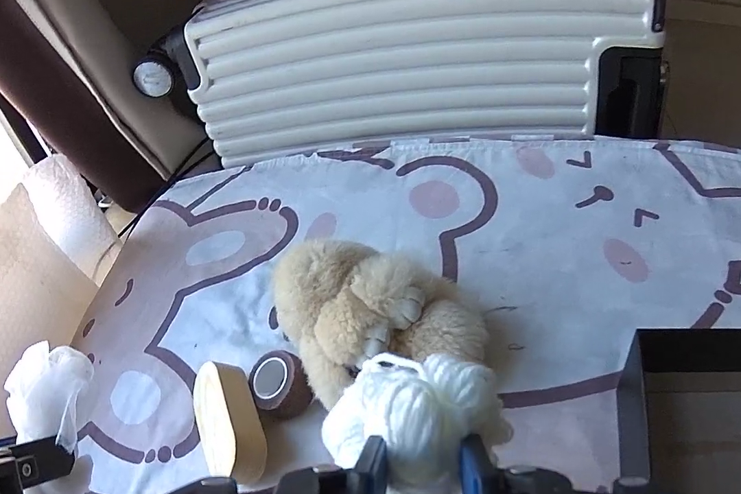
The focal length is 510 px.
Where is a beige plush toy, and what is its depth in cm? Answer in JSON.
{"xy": [377, 312], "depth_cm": 29.5}
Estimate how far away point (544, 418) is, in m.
0.308
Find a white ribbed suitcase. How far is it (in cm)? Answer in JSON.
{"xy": [418, 51], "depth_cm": 41.6}
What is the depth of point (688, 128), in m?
0.743
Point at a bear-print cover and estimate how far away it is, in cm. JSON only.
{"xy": [624, 230], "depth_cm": 39.1}
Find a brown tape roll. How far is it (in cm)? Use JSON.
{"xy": [275, 384], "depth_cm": 32.4}
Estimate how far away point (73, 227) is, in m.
0.465
